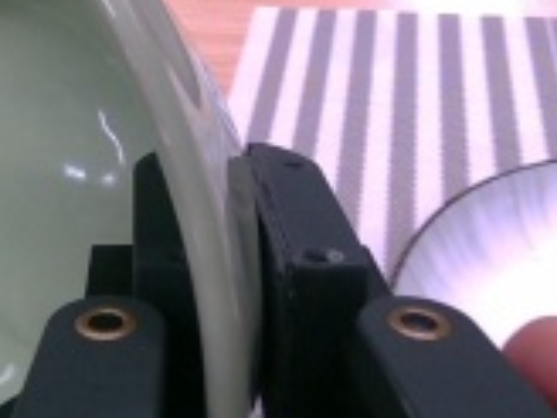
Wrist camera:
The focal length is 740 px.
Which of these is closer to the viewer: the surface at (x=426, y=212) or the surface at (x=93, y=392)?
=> surface at (x=93, y=392)
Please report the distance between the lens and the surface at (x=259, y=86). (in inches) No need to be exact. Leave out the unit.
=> 15
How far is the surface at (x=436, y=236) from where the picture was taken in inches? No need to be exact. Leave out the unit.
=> 11
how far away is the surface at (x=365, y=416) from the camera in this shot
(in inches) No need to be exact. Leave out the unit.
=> 3
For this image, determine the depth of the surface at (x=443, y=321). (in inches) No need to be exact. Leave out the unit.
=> 3
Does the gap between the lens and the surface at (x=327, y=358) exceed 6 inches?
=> no
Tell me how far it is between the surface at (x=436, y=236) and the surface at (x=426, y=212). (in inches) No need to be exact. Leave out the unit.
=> 2
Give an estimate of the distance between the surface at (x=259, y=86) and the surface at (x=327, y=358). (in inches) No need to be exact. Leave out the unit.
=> 13
